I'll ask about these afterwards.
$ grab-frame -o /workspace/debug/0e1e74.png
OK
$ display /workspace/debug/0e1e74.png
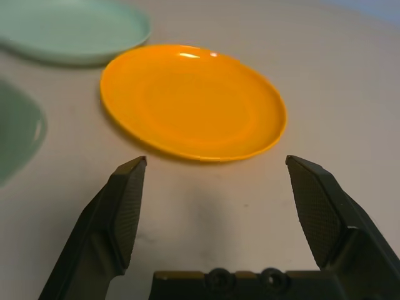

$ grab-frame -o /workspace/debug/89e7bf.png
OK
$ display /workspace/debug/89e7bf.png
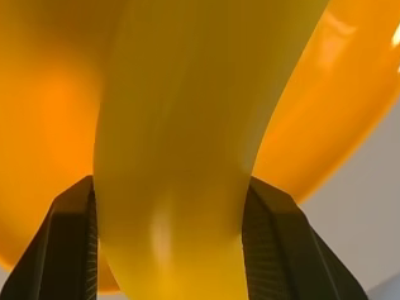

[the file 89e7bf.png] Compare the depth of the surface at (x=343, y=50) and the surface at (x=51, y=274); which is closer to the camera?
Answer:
the surface at (x=51, y=274)
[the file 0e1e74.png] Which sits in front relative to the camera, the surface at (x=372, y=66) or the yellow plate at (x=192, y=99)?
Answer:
the yellow plate at (x=192, y=99)
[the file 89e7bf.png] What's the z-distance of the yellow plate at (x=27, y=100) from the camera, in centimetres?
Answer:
13.3cm
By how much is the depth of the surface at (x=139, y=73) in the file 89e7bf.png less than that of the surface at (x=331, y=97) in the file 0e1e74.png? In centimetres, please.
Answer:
24.2cm
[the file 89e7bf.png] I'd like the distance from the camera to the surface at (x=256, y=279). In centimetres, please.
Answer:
11.2cm
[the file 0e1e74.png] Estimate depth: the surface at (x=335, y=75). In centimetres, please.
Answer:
38.7cm
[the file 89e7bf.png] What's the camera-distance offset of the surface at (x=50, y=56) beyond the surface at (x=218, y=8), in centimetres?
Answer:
3.7cm
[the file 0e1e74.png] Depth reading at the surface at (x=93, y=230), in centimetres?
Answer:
7.9cm
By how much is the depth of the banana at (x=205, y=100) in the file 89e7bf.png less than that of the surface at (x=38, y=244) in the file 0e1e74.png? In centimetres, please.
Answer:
5.3cm
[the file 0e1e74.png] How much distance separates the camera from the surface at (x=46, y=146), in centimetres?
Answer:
19.9cm
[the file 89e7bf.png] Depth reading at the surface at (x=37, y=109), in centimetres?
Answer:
13.7cm
